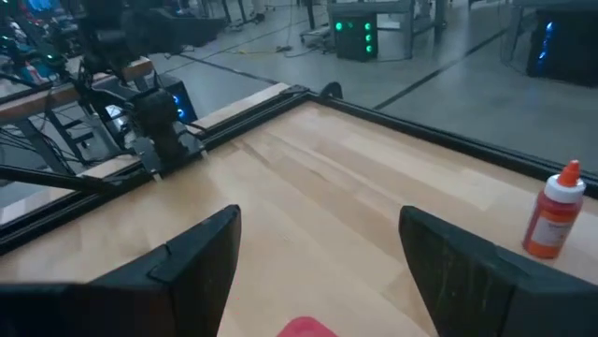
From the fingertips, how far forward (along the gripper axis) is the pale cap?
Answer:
about 16.3 centimetres
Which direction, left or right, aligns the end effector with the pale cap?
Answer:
right
